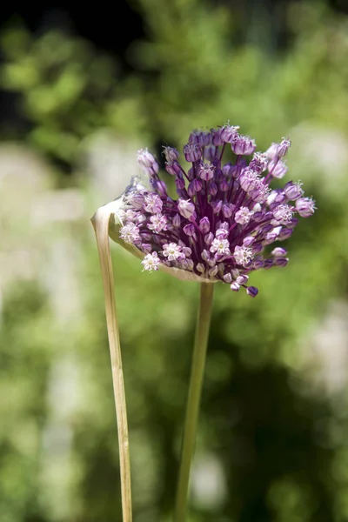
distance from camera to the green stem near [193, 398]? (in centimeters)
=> Approximately 26 centimeters.
